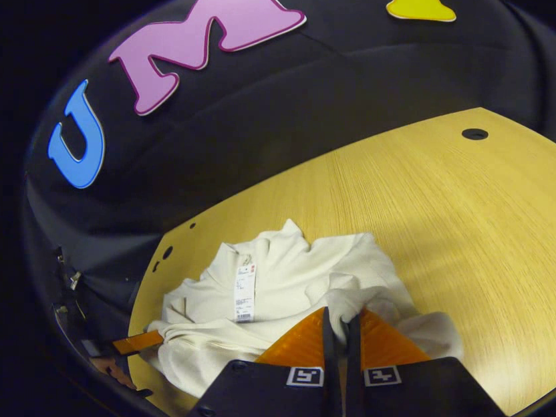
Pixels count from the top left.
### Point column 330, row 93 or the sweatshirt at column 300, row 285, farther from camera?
point column 330, row 93

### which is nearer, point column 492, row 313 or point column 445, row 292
point column 492, row 313

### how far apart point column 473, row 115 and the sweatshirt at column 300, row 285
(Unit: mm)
535 mm

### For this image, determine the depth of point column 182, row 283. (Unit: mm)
380 mm

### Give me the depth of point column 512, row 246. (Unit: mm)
108 mm

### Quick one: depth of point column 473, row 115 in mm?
288 mm

